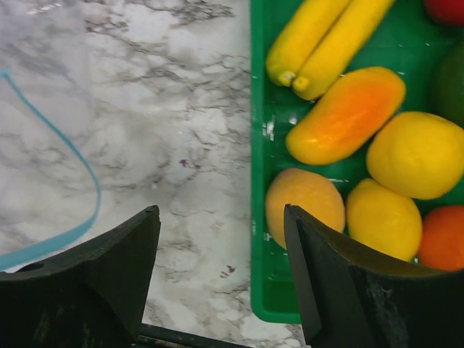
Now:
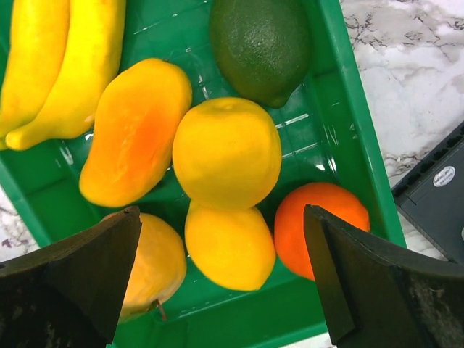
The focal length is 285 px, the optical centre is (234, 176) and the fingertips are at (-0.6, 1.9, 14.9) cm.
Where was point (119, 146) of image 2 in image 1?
[349, 118]
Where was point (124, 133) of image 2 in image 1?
[357, 110]
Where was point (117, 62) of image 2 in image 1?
[349, 63]
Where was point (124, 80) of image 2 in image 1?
[366, 74]
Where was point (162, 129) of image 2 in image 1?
[380, 118]
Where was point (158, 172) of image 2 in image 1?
[356, 148]
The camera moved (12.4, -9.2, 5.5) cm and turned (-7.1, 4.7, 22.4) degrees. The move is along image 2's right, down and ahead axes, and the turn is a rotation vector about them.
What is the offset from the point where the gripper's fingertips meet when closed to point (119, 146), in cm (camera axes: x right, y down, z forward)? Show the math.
Same point in image 1: (349, 118)
Lens distortion: small
Without the rotation = (349, 118) rotated by (7.1, -4.7, -22.4) degrees = (290, 47)
Shift in x = 290 - 119 = 171 px
Pixels from centre = 290 - 234 = 56 px
Depth = (focal length * move right - pixels from centre * move ahead) / shift = (285 * 12.4 - 56 * 5.5) / 171 = (3534 - 308) / 171 = 3226 / 171 = 18.9 cm
Right of the camera = (x - centre x) * depth / focal length = (119 - 234) * 18.9 / 285 = -7.6 cm
Down from the camera = (y - centre y) * depth / focal length = (146 - 176) * 18.9 / 285 = -2.0 cm
From the fingertips = (right, down, depth) - fingertips = (-7.6, -2.0, 18.9) - (-0.6, 1.9, 14.9) = (-7.0, -3.9, 4.0) cm
If I closed now, would that point be between the fingertips? no
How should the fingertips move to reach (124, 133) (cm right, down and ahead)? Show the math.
Same point in image 1: (357, 110)
Lens distortion: small
Without the rotation = (357, 110) rotated by (7.1, -4.7, -22.4) degrees = (294, 36)
Shift in x = 294 - 124 = 170 px
Pixels from centre = 294 - 234 = 60 px
Depth = (focal length * move right - pixels from centre * move ahead) / shift = (285 * 12.4 - 60 * 5.5) / 170 = (3534 - 330) / 170 = 3204 / 170 = 18.8 cm
Right of the camera = (x - centre x) * depth / focal length = (124 - 234) * 18.8 / 285 = -7.3 cm
Down from the camera = (y - centre y) * depth / focal length = (133 - 176) * 18.8 / 285 = -2.8 cm
From the fingertips = (right, down, depth) - fingertips = (-7.3, -2.8, 18.8) - (-0.6, 1.9, 14.9) = (-6.7, -4.7, 3.9) cm
If I closed now, would that point be between the fingertips? no
